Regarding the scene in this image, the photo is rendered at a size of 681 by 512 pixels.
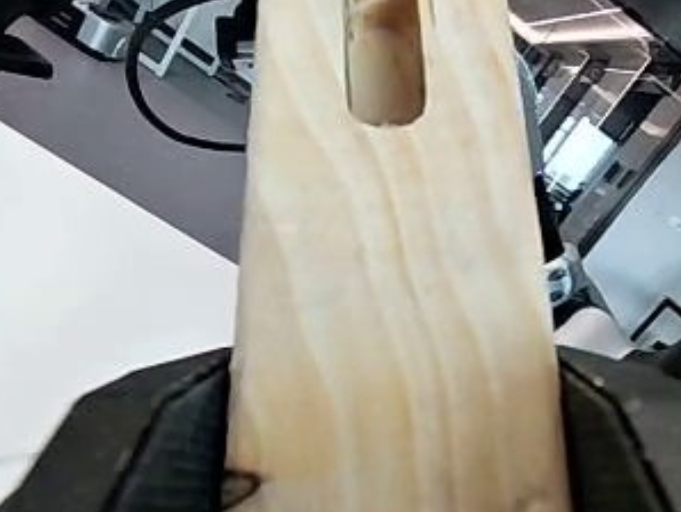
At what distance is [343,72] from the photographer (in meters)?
0.100

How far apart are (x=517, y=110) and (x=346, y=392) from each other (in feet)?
0.154

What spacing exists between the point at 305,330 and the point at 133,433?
2.4 cm

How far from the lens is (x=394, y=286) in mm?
86

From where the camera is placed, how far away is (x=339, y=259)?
8.8cm

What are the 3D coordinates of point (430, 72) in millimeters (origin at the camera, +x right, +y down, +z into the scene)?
(13, -26, 99)

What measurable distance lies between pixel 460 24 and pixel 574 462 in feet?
0.211

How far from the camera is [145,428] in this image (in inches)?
2.71

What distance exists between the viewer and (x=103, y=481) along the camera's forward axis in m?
0.062

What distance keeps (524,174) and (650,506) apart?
0.049 m

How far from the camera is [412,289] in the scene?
8.6cm

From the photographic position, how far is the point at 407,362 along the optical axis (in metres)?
0.081

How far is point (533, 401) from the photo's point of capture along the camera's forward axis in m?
0.078

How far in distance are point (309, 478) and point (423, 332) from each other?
0.022 metres

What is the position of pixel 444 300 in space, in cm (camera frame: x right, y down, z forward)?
(1.3, 0.6, 8.5)

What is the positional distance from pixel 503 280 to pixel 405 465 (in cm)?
2.7

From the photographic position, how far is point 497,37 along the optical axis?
4.05 inches

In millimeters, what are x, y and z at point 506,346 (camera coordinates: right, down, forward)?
(20, 11, 82)
